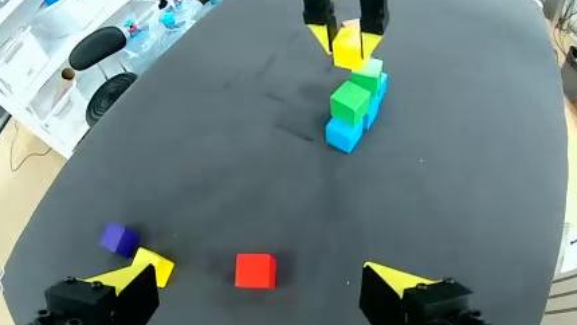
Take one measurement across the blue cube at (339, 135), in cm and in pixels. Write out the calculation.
Actual size: about 3.7 cm
Endpoints: (324, 134), (359, 137)
Size in the image = sqrt((359 - 324)^2 + (137 - 134)^2) = 35 px
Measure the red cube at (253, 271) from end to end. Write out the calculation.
Actual size: about 3.4 cm
Endpoints: (236, 271), (275, 271)
Size in the image = 275 - 236 = 39 px
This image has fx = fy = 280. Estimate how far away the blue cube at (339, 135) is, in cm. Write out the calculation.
Distance from the camera = focal length * actual size / size in the image = 280 * 3.7 / 35 = 29.6 cm
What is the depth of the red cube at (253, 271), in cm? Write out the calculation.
Distance from the camera = focal length * actual size / size in the image = 280 * 3.4 / 39 = 24.4 cm
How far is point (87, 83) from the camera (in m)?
1.272
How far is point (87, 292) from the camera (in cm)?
6.6
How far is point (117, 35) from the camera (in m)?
0.997
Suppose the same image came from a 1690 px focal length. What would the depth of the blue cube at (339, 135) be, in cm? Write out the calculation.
Distance from the camera = focal length * actual size / size in the image = 1690 * 3.7 / 35 = 178.7 cm
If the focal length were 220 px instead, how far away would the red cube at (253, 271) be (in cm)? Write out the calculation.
Distance from the camera = focal length * actual size / size in the image = 220 * 3.4 / 39 = 19.2 cm
